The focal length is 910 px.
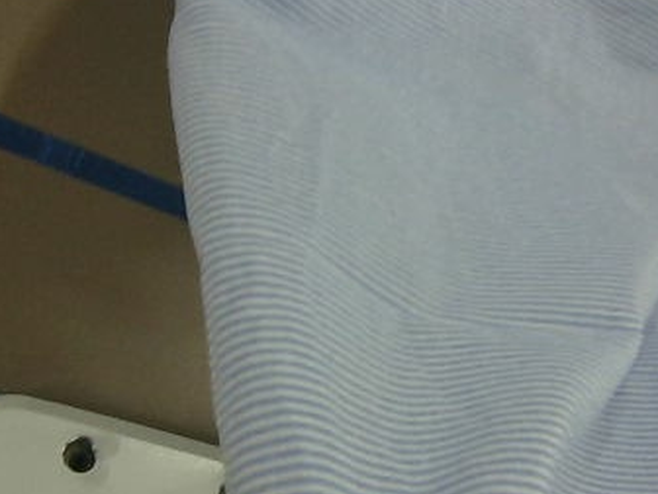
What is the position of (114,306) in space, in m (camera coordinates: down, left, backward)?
(0.021, 0.075, -0.318)

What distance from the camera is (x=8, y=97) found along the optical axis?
29.1 centimetres

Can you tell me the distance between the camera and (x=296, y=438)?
178mm

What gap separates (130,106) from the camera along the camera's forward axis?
1.000 ft

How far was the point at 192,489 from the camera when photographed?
1.080 ft

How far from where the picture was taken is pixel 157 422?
0.333 meters

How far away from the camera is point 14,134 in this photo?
0.293 metres

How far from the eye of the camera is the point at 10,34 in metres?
0.287

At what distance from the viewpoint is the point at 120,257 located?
0.315 m

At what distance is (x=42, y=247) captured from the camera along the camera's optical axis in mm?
305

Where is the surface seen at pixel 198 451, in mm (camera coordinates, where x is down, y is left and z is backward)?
(75, 48, -331)

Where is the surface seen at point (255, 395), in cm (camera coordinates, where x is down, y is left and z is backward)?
(2.9, 1.5, -17.9)
